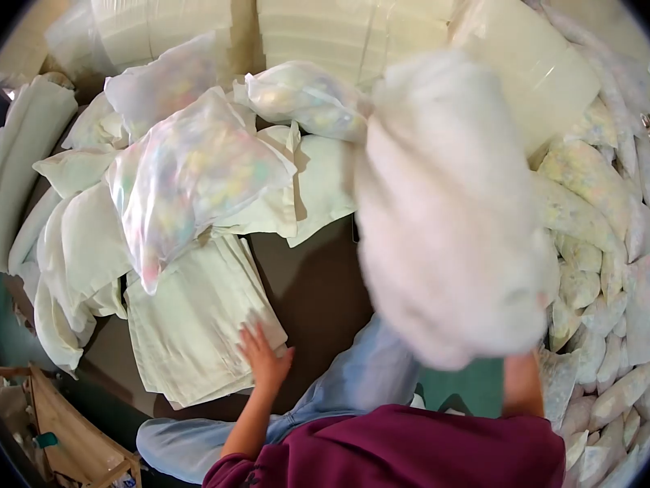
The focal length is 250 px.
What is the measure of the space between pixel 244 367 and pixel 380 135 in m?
0.619

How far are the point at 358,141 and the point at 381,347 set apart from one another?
493 millimetres

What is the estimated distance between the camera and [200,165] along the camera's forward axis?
395 millimetres

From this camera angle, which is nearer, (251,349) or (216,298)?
(251,349)

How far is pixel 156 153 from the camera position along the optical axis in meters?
0.393

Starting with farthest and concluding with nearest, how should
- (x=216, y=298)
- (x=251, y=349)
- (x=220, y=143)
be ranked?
(x=216, y=298), (x=251, y=349), (x=220, y=143)

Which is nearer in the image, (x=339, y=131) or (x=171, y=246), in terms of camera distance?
(x=171, y=246)

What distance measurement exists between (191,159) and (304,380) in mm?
564

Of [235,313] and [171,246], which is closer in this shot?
[171,246]

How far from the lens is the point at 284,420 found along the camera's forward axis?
48.0cm

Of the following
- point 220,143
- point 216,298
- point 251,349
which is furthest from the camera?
point 216,298

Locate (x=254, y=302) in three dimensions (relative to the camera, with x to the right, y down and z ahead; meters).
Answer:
(-0.173, 0.143, 0.582)

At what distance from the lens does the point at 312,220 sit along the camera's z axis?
0.615 meters

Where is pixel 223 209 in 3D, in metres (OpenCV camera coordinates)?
(-0.192, -0.066, 0.443)

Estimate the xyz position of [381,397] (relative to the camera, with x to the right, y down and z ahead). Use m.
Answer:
(0.122, 0.331, 0.454)

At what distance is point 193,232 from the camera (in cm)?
44.0

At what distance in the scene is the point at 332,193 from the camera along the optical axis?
0.624 metres

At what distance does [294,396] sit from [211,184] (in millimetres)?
526

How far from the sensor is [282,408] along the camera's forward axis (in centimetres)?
52.9

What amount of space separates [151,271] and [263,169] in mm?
294

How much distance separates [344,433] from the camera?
295 millimetres

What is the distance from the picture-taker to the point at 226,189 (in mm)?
424

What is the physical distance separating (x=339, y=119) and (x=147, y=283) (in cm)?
54.3
